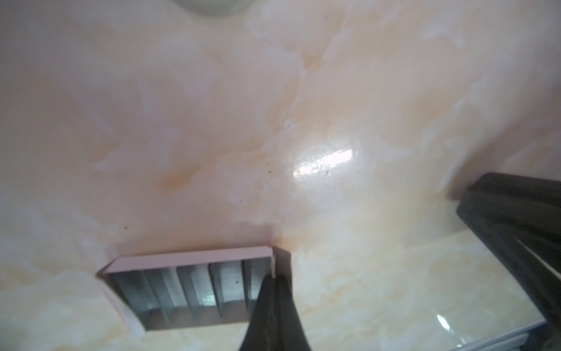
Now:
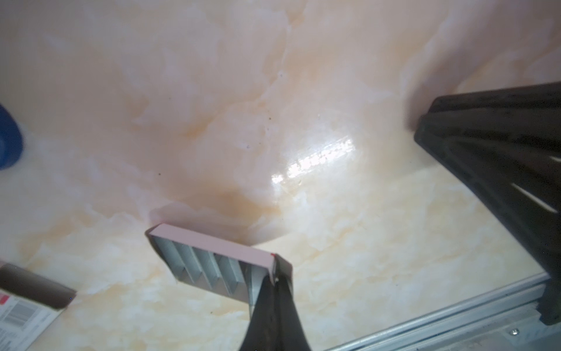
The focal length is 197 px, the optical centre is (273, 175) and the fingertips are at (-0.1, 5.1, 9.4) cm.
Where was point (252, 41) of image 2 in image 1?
[256, 84]
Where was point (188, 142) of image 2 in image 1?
[165, 194]
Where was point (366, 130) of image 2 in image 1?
[379, 189]
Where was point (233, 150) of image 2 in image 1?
[221, 205]
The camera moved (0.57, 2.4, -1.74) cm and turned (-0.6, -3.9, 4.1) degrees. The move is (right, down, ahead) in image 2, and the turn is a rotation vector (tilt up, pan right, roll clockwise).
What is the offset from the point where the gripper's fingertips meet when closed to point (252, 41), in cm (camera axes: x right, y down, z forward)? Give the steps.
In image 1: (256, 84)
Lens distortion: small, but non-square pixels can throw off triangulation
Depth by eye ≈ 8.3 cm
Right of the camera ≈ -0.9 cm
Down from the camera ≈ -5.3 cm
From the fingertips = (right, down, depth) − fingertips = (-0.9, -5.3, 8.3) − (-0.1, 5.1, 9.4) = (-0.8, -10.4, -1.1) cm
Between the fingers? no
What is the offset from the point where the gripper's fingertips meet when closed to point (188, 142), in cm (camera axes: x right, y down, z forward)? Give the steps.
In image 1: (165, 194)
Lens distortion: small
Without the rotation = (165, 194) rotated by (0.6, 3.9, -4.1) degrees = (183, 198)
Shift in y = 198 − 142 = 56 px
Pixels from centre = 198 − 175 = 23 px
Depth = (focal length × move down − pixels from centre × move ahead) / shift = (197 × 2.4 − 23 × (-1.74)) / 56 = (472.8 − (-40.02)) / 56 = 512.82 / 56 = 9.2 cm
Right of the camera = (x − centre x) × depth / focal length = (188 − 273) × 9.2 / 197 = -4.0 cm
Down from the camera = (y − centre y) × depth / focal length = (142 − 175) × 9.2 / 197 = -1.5 cm
From the fingertips = (right, down, depth) − fingertips = (-4.0, -1.5, 9.2) − (-0.1, 5.1, 9.4) = (-3.9, -6.6, -0.2) cm
Between the fingers? no
